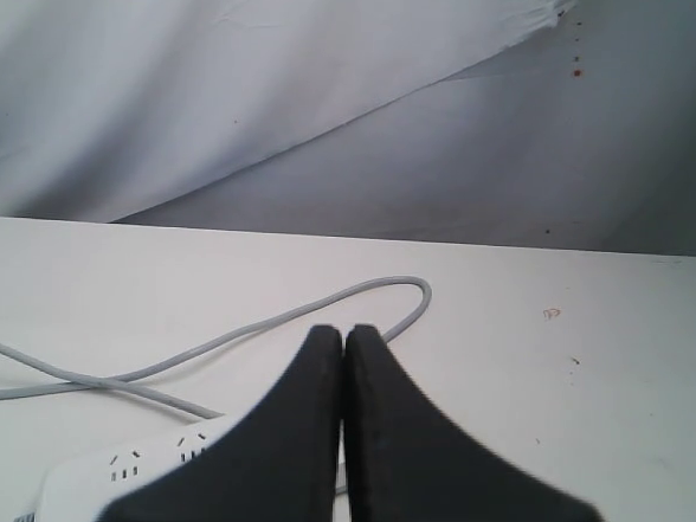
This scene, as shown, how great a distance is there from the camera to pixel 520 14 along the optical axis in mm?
796

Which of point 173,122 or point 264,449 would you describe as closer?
point 264,449

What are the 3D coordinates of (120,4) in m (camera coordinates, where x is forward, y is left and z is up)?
(0.767, 0.305, 0.344)

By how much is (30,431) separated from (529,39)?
757 millimetres

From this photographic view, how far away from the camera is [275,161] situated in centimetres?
90.4

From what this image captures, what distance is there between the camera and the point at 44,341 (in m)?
0.542

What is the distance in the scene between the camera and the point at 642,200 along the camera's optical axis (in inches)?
37.11

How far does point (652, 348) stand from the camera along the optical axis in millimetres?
515

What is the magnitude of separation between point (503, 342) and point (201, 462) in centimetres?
48.6

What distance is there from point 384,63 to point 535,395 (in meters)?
0.540

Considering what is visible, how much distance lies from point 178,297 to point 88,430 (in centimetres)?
18.5

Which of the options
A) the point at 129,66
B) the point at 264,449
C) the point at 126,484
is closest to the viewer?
the point at 264,449

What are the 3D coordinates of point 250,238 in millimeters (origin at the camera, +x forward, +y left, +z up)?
(719, 121, 28)

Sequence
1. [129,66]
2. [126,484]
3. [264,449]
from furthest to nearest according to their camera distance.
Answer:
[129,66], [126,484], [264,449]

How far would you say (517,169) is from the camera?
3.026 ft

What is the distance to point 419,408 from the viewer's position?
0.085m

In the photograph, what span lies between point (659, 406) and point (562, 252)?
0.245 m

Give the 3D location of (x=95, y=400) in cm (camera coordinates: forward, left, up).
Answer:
(47.0, 20.1, -11.1)

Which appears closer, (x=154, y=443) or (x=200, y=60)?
(x=154, y=443)

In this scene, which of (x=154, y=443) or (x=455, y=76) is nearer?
(x=154, y=443)

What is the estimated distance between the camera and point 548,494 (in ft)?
0.203

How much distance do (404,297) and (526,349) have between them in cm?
13.0

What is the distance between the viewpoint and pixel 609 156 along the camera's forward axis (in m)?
0.906
